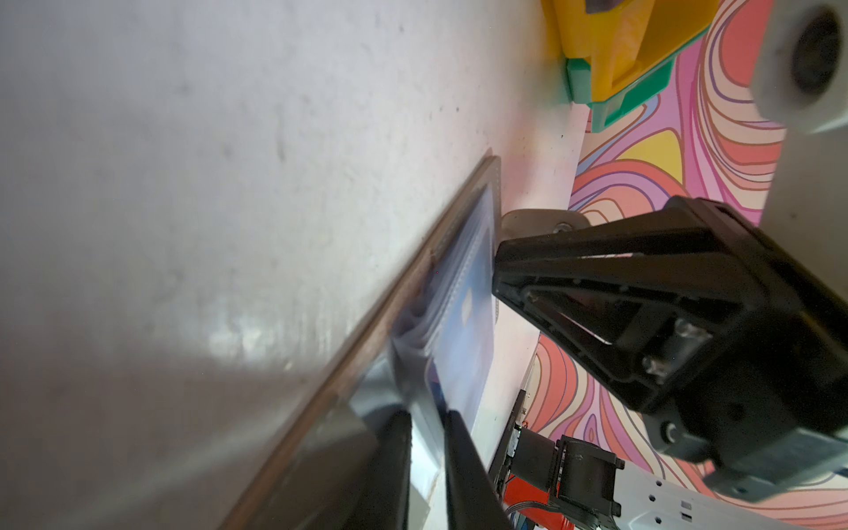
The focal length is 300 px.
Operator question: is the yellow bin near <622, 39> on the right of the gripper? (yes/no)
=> yes
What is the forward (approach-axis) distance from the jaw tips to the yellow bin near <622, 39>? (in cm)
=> Estimated 10.6 centimetres.
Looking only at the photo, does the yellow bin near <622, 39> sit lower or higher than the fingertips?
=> The yellow bin near <622, 39> is higher in the photo.
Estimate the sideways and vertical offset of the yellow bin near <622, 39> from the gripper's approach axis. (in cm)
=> Move the gripper 9.5 centimetres to the right and 11.3 centimetres up.
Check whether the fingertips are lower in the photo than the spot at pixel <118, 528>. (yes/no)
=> No.
